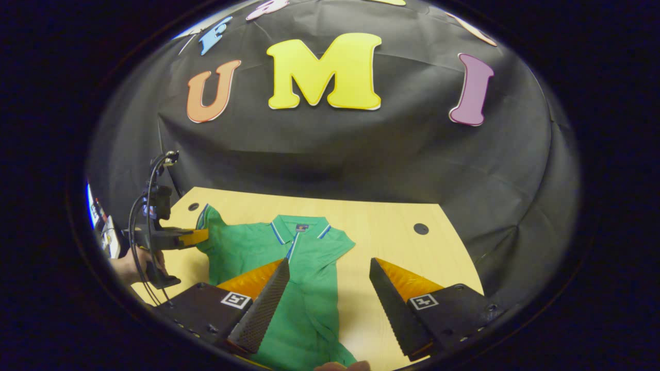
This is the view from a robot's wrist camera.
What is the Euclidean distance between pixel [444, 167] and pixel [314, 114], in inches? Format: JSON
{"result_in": 18.7}

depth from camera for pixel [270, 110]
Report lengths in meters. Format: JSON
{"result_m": 0.449}

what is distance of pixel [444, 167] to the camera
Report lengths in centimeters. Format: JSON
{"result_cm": 47.4}

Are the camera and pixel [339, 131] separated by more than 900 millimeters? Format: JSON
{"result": false}

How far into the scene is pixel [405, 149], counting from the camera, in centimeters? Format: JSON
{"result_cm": 46.9}

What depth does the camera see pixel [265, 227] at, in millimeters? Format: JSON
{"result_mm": 439}

